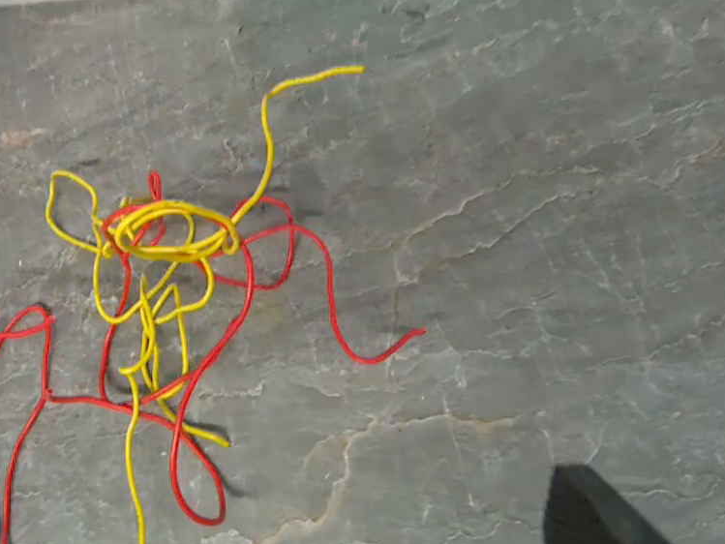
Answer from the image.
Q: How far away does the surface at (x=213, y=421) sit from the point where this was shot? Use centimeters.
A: Approx. 34.5 cm.
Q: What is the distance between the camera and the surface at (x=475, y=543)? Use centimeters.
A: Approx. 32.4 cm.
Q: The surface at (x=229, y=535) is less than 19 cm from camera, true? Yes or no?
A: No.
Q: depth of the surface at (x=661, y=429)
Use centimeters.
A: Approx. 32.4 cm.
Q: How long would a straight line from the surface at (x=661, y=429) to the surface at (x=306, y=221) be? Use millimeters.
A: Approx. 184 mm.
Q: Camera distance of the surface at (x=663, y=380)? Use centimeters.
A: Approx. 32.8 cm.
